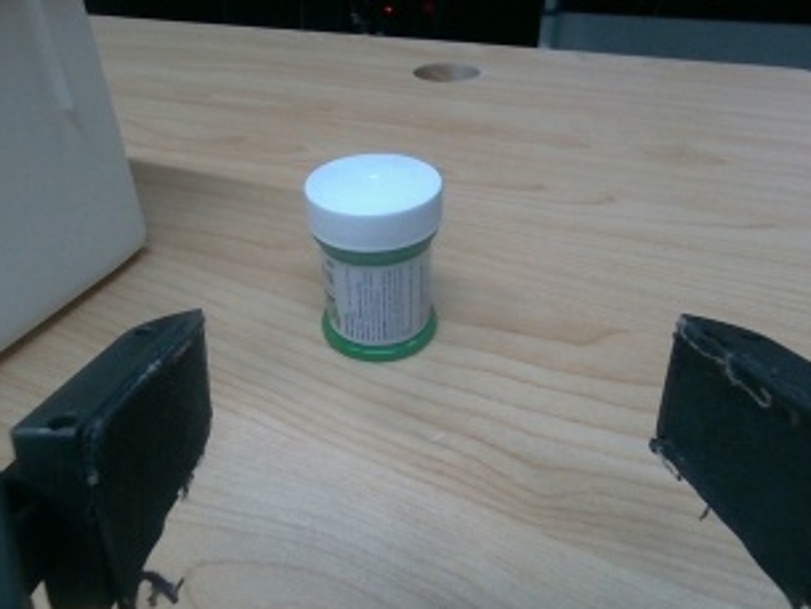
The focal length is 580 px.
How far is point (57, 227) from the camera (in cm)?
19.9
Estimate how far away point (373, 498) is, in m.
0.147
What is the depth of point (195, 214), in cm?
27.2
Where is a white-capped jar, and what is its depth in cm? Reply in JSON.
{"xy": [376, 192], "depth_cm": 16.4}
